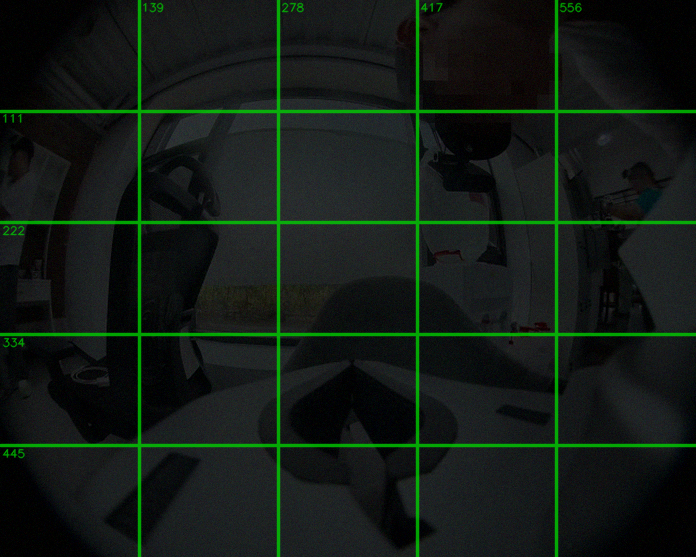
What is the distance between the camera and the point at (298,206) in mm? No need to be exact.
approximately 1015 mm
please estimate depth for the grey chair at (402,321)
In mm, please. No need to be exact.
approximately 292 mm
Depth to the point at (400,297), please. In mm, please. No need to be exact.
approximately 304 mm
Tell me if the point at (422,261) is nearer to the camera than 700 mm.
no
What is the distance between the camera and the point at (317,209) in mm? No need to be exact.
approximately 1033 mm
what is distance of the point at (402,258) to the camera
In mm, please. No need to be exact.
approximately 1125 mm
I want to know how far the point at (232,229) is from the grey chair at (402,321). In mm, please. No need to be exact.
approximately 1186 mm
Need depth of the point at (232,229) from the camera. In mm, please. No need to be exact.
approximately 954 mm
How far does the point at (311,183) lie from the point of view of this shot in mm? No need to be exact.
approximately 1024 mm
